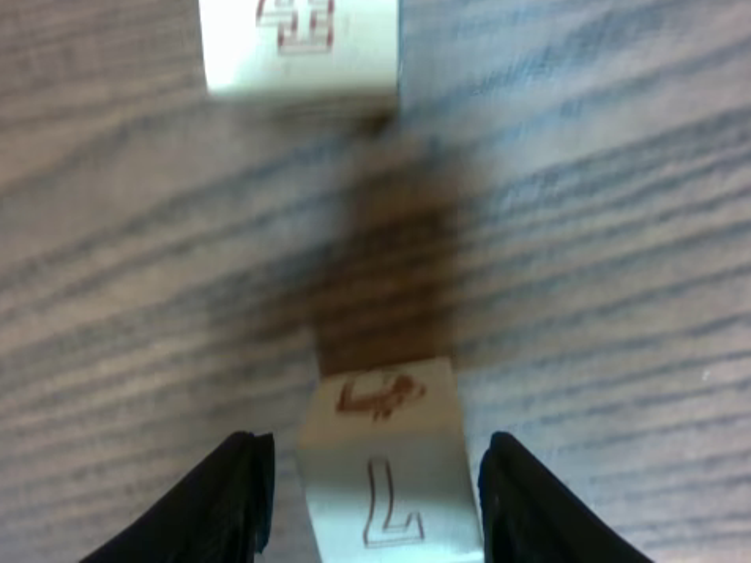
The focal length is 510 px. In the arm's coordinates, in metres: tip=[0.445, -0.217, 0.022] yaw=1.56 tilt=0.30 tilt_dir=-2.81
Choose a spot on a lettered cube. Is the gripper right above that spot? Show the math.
Lettered cube: at (388, 407)
Spot straight below the gripper: (353, 462)
Error right in the picture ≈ 0.006 m
Error up in the picture ≈ 0.010 m
Picture right, in the arm's axes = (cos(yaw), sin(yaw)) = (cos(1.56), sin(1.56)) = (0.011, 1.000)
Picture up, in the arm's axes = (-sin(yaw), cos(yaw)) = (-1.000, 0.011)
Move = error right × picture right + error up × picture up = 0.006 × (0.011, 1.000) + 0.010 × (-1.000, 0.011) = (-0.010, 0.006) m
Goal = tip + move = (0.445, -0.217) + (-0.010, 0.006) = (0.435, -0.211) m
Length of the move = √((-0.010)² + 0.006²) = 0.012 m
Lined up (within 0.02 m)? 0.012 < 0.02, so yes
